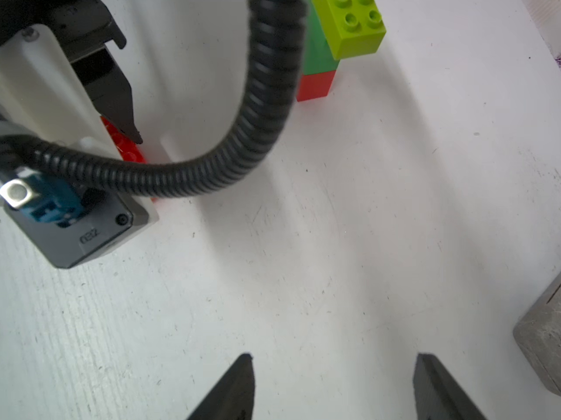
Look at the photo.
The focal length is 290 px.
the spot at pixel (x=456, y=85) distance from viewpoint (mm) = 313
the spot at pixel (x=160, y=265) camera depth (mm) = 243
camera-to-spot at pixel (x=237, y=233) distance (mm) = 253
